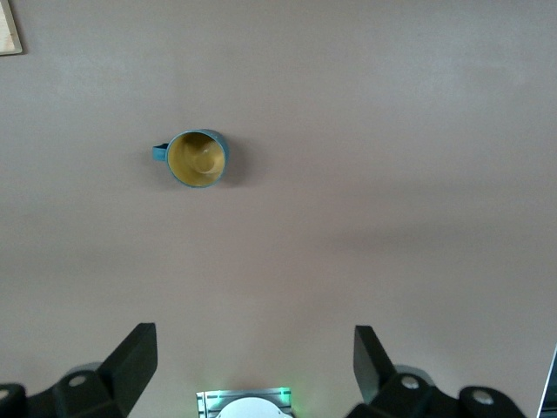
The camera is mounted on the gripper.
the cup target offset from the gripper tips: left 126 millimetres, up 103 millimetres, forward 414 millimetres
